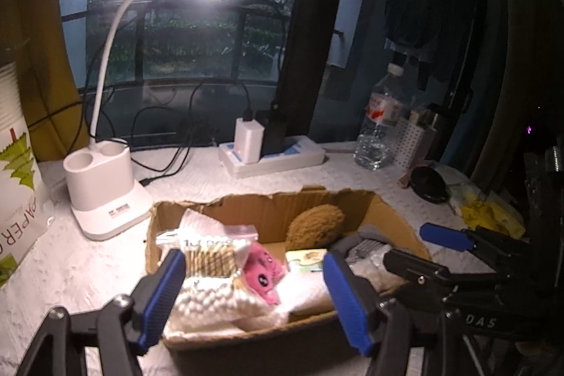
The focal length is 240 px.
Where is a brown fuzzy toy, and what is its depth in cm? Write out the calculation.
Position in the image: (316, 228)
Endpoints: (313, 207), (316, 248)
Apparent size = sqrt((316 - 313)^2 + (248 - 207)^2) = 41 px
Real size: about 4.3 cm
Depth = focal length * real size / apparent size = 240 * 4.3 / 41 = 25.2 cm
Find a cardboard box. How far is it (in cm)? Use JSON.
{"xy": [272, 214], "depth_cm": 25.3}
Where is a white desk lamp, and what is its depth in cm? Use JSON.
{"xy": [110, 202], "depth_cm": 26.8}
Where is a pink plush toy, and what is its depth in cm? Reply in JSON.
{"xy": [264, 271], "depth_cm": 19.9}
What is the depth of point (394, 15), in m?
1.089
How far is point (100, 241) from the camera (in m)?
0.233
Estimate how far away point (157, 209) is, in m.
0.203
